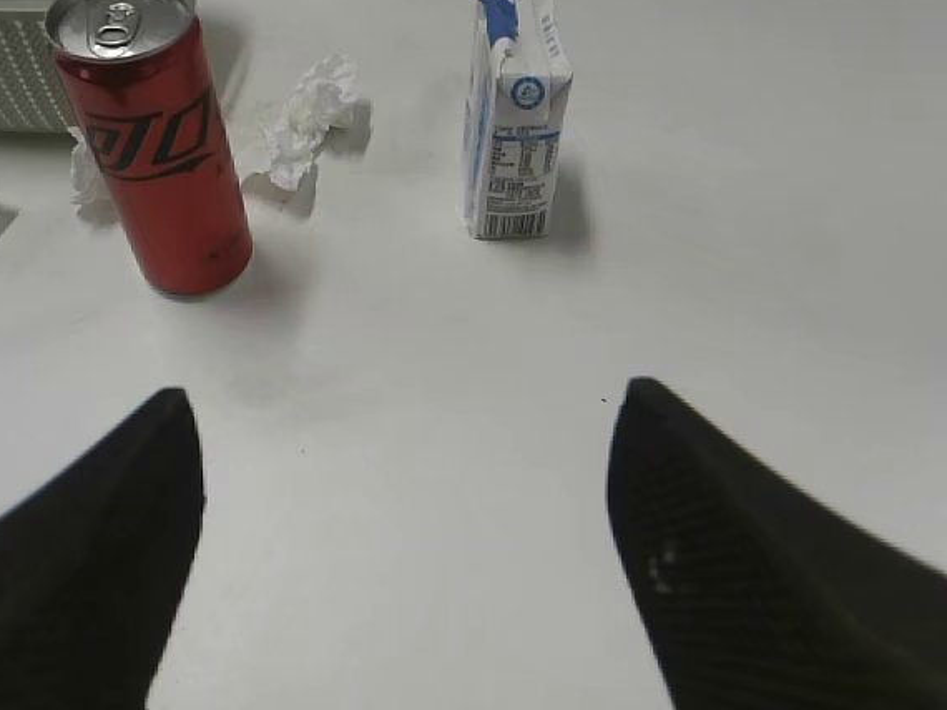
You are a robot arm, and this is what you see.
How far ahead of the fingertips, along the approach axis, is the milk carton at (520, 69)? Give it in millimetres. 248 mm.
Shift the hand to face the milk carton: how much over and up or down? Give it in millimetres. Right 51 mm, then up 12 mm.
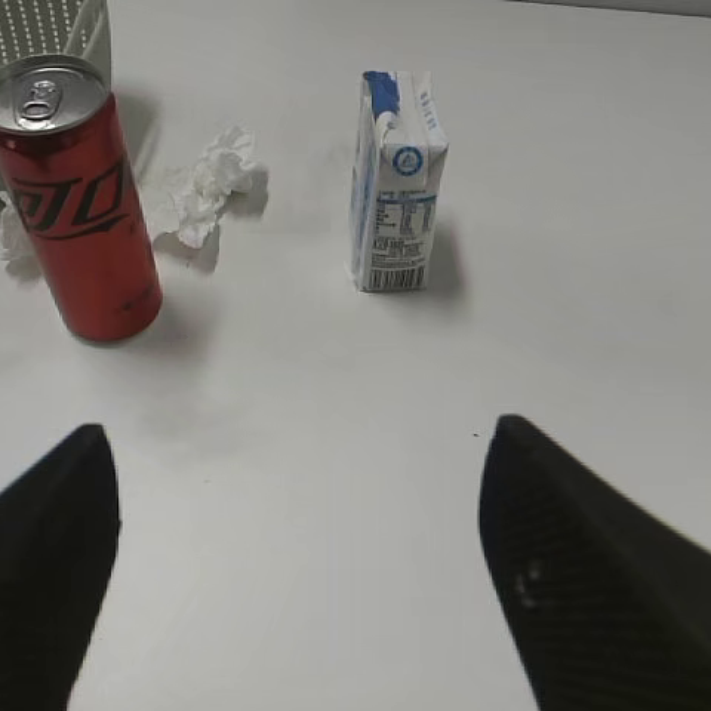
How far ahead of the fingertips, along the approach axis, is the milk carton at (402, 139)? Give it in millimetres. 247 mm.
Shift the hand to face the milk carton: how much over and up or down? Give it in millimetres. Right 51 mm, then up 12 mm.
